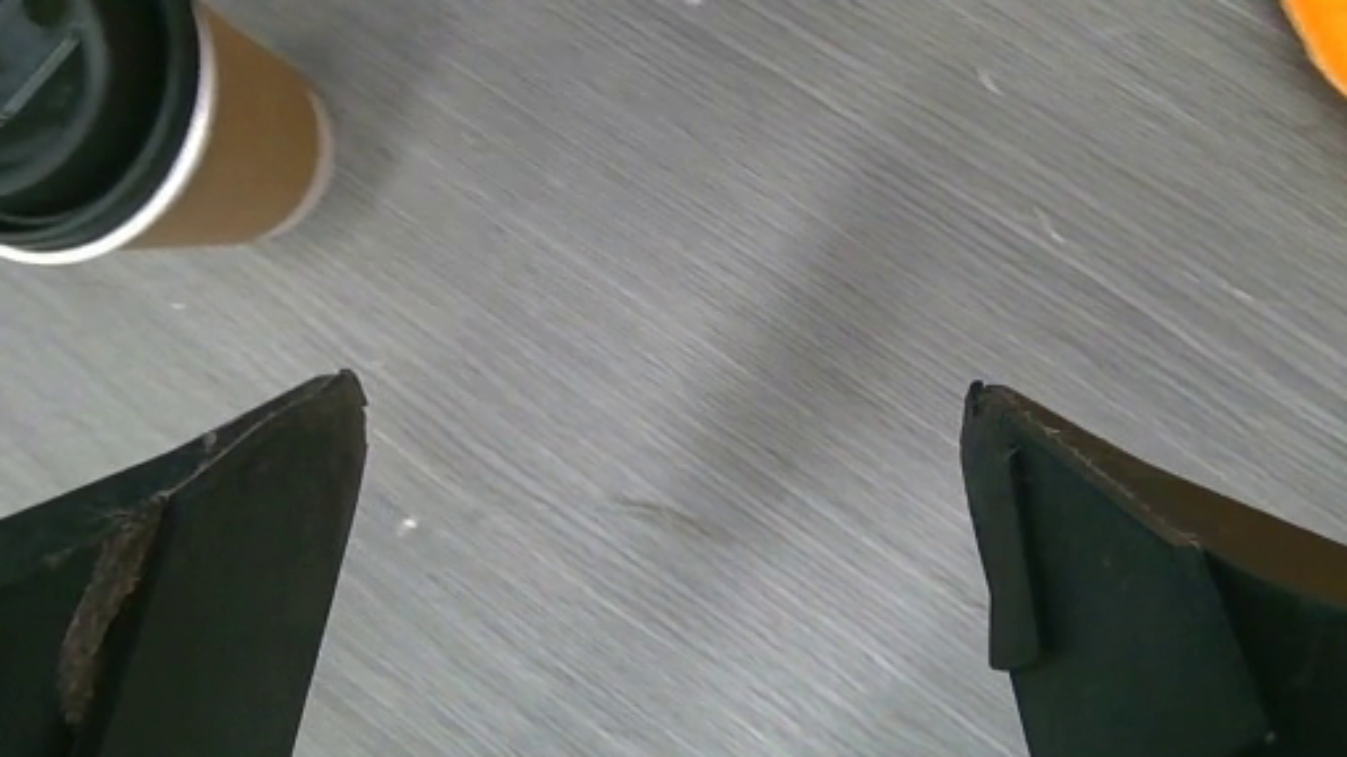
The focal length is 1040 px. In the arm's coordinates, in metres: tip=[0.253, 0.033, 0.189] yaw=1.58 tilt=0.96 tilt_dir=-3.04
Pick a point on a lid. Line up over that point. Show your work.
Lid: pixel (19, 35)
Where the gripper would land: (744, 384)
Error right in the image ≈ -0.167 m
Error up in the image ≈ 0.084 m
Image right, in the arm's axes = (cos(yaw), sin(yaw)) = (cos(1.58), sin(1.58)) = (-0.009, 1.000)
Image up, in the arm's axes = (-sin(yaw), cos(yaw)) = (-1.000, -0.009)
Move = error right · image right + error up · image up = -0.167 · (-0.009, 1.000) + 0.084 · (-1.000, -0.009) = (-0.082, -0.168) m
Target = tip + move = (0.253, 0.033) + (-0.082, -0.168) = (0.171, -0.135) m
Length of the move = √((-0.082)² + (-0.168)²) = 0.187 m
Lined up before moving (within 0.02 m)? 0.187 ≥ 0.02, so no
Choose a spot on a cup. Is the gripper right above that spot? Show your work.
Cup: pixel (72, 112)
Where the gripper would land: (744, 384)
Error right in the image ≈ -0.148 m
Error up in the image ≈ 0.063 m
Image right, in the arm's axes = (cos(yaw), sin(yaw)) = (cos(1.58), sin(1.58)) = (-0.009, 1.000)
Image up, in the arm's axes = (-sin(yaw), cos(yaw)) = (-1.000, -0.009)
Move = error right · image right + error up · image up = -0.148 · (-0.009, 1.000) + 0.063 · (-1.000, -0.009) = (-0.062, -0.149) m
Target = tip + move = (0.253, 0.033) + (-0.062, -0.149) = (0.191, -0.116) m
Length of the move = √((-0.062)² + (-0.149)²) = 0.161 m
Lined up (within 0.02 m)? 0.161 ≥ 0.02, so no
